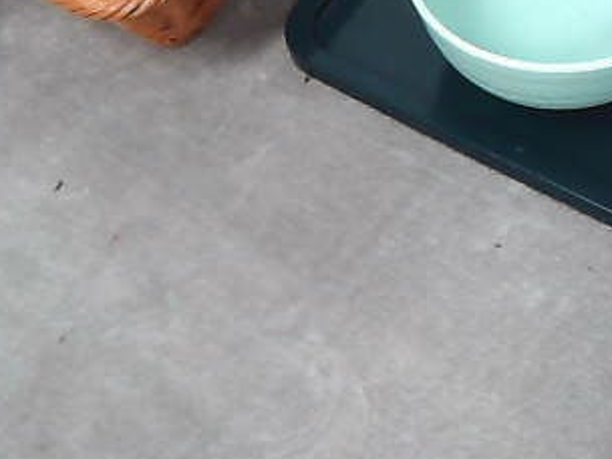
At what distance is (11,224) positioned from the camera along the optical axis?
0.408 m

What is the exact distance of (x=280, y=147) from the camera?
0.394 meters

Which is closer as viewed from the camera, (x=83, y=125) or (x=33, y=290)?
(x=33, y=290)

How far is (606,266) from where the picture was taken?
0.335 metres

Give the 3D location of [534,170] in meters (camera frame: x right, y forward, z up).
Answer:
(0.088, 0.354, 0.023)

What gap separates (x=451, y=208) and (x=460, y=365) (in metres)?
0.066

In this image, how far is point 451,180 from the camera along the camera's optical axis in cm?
36.8

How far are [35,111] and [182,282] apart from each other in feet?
0.420

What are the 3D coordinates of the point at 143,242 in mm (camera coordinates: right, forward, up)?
(-69, 386, -6)

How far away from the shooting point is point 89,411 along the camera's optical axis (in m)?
0.354

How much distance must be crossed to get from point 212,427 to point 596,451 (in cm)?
13.8

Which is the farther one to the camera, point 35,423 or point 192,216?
point 192,216

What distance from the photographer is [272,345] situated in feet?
1.146

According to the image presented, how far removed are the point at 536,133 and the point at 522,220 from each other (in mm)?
38

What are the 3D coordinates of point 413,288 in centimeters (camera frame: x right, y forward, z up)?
(4.1, 34.8, -2.3)

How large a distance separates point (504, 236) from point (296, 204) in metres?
0.085

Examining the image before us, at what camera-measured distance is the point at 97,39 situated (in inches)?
17.70

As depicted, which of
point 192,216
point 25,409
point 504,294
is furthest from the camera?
point 192,216

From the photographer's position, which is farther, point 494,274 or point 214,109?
point 214,109

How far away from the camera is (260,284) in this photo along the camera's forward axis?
363 mm

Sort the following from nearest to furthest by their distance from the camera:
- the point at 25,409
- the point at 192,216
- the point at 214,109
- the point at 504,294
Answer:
the point at 504,294
the point at 25,409
the point at 192,216
the point at 214,109

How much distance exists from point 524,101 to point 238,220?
123mm

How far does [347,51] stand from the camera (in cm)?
40.9
